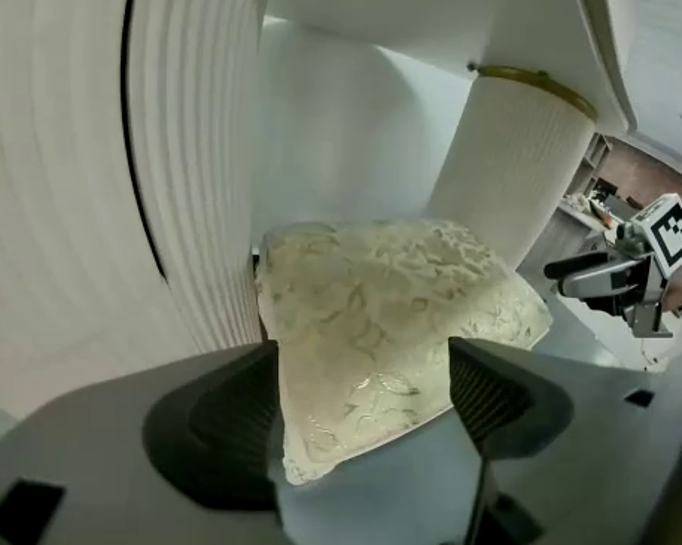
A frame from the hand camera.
1. Need the closer of point (498, 185) and point (471, 404) to the camera.
(A) point (471, 404)
(B) point (498, 185)
A
2. Tell me the distance between point (498, 185) and point (504, 204).
(A) 4.3 cm
(B) 7.8 cm
(C) 2.4 cm
A
3. Which is closer to the camera if you compare point (505, 350) and point (515, 222)?
(A) point (505, 350)
(B) point (515, 222)
A
4. So how far away from us is point (504, 204) in this picture?
(A) 6.4 cm
(B) 20.9 cm
(C) 11.6 cm
(D) 37.8 cm
D
5. Next, the distance between point (496, 192) and point (505, 350).
(A) 45.7 cm
(B) 25.5 cm
(C) 146.7 cm
(D) 81.9 cm
A
6. i need the depth for point (496, 192)
(A) 77.2 cm
(B) 38.1 cm
B
